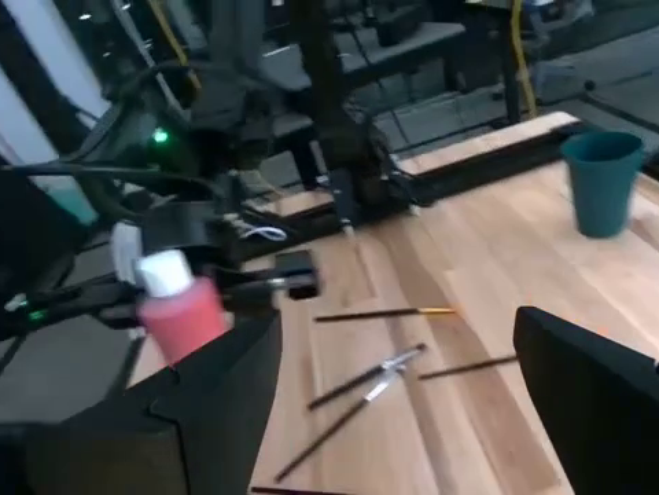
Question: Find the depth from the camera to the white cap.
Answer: Roughly 292 mm.

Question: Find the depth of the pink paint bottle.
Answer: Roughly 294 mm.

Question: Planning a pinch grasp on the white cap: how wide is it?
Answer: Roughly 30 mm.

